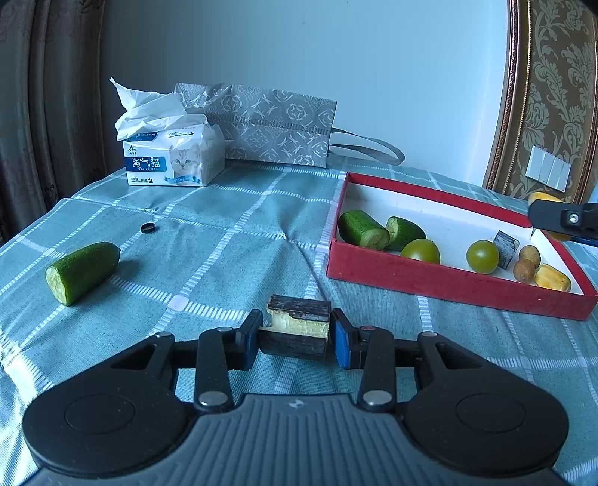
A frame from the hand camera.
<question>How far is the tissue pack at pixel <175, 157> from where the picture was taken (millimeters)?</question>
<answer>~331 millimetres</answer>
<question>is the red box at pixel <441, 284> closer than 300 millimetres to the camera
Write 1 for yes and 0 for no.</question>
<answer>1</answer>
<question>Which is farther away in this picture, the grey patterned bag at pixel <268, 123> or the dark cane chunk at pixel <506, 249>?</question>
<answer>The grey patterned bag</answer>
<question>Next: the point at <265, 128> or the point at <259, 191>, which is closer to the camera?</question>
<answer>The point at <259, 191></answer>
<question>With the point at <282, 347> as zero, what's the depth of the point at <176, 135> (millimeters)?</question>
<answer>~197 millimetres</answer>
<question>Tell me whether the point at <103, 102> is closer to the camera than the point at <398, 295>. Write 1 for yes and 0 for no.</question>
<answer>0</answer>
